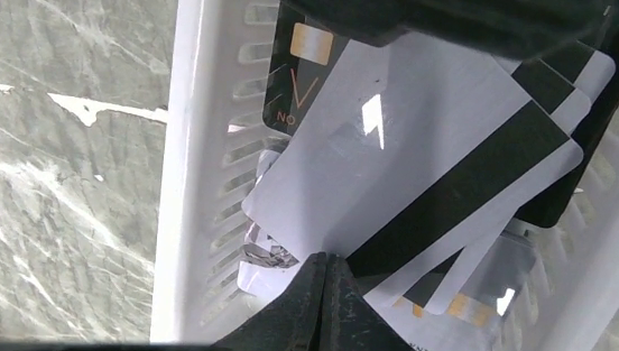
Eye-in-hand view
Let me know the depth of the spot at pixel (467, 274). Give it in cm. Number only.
13.2
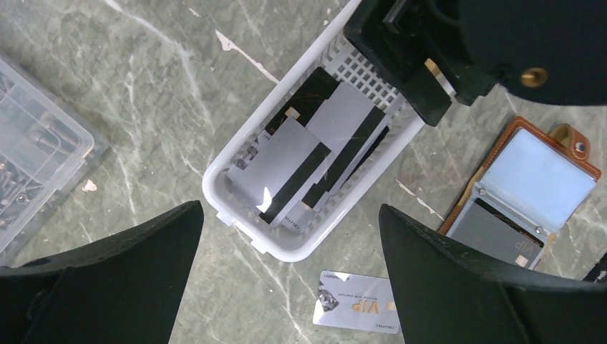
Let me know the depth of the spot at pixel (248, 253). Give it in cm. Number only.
28.9
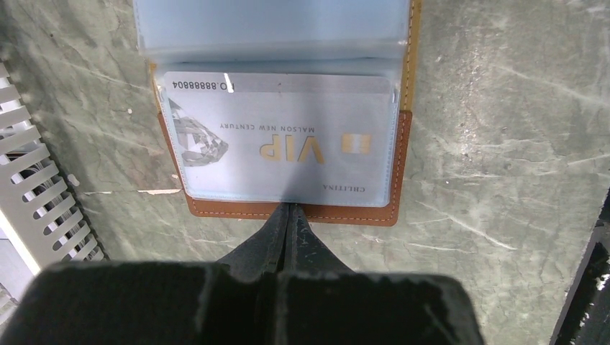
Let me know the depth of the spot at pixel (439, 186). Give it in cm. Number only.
13.8
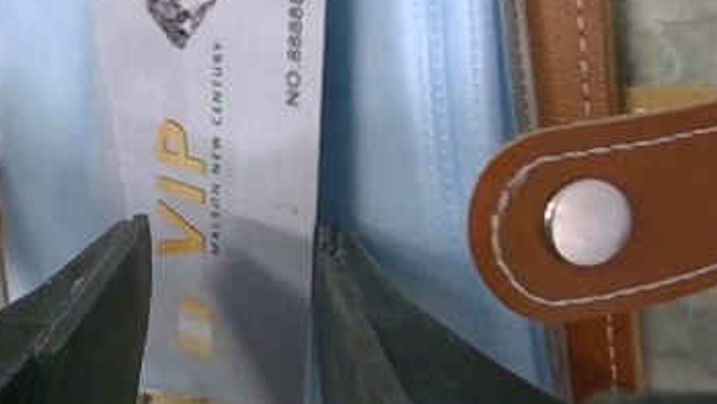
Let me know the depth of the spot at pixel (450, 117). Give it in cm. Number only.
13.1
